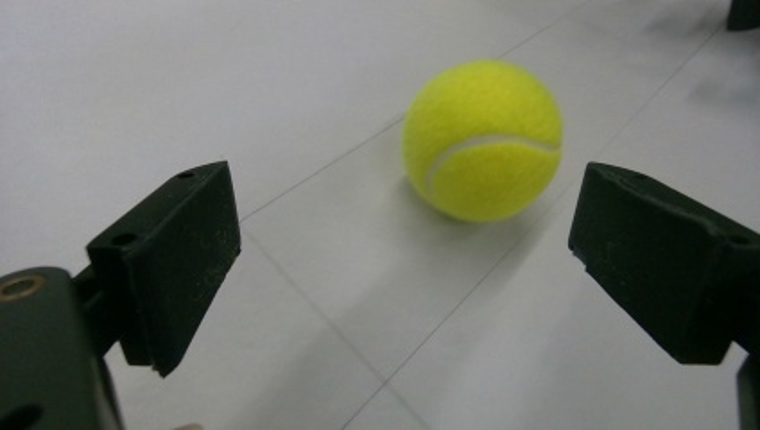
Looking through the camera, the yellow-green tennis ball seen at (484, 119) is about 13.6 cm away.
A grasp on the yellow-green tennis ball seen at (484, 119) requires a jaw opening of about 5.9 cm.
